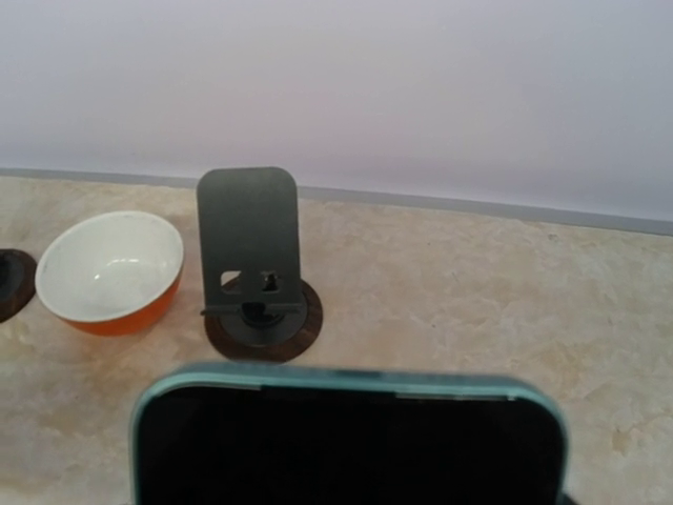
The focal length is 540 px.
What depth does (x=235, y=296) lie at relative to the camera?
0.367 meters

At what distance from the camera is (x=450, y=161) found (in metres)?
0.527

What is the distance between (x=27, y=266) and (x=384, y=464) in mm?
468

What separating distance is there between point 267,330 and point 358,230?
146 millimetres

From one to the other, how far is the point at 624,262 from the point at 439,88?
24.3 centimetres

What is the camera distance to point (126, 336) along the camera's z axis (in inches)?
16.13

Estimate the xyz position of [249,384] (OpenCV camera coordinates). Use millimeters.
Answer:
(-12, 20, 79)

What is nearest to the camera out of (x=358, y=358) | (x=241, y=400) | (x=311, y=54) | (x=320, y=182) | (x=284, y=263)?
(x=241, y=400)

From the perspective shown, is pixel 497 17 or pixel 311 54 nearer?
pixel 497 17

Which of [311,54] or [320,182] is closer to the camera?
[311,54]

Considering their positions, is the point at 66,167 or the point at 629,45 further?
the point at 66,167

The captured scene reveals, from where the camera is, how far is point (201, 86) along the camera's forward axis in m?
0.501

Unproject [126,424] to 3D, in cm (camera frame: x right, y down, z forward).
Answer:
(-14.4, 12.1, 35.5)

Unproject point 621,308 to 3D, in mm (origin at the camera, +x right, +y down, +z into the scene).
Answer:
(257, 49, 438)

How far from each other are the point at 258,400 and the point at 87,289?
0.385 m

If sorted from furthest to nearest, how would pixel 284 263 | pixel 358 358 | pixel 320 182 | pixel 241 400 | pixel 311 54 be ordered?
pixel 320 182
pixel 311 54
pixel 358 358
pixel 284 263
pixel 241 400

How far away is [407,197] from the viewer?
0.555 m

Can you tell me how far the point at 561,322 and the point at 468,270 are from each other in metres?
0.092

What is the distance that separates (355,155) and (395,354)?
22.1 cm

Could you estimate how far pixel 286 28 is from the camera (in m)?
0.452

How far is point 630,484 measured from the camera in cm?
32.4

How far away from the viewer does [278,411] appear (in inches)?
3.09

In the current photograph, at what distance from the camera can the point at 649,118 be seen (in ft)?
1.510
